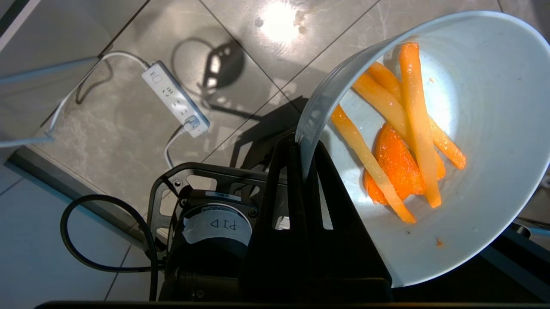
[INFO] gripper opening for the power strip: 0.062 m
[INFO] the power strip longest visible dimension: 0.208 m
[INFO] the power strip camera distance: 0.703 m
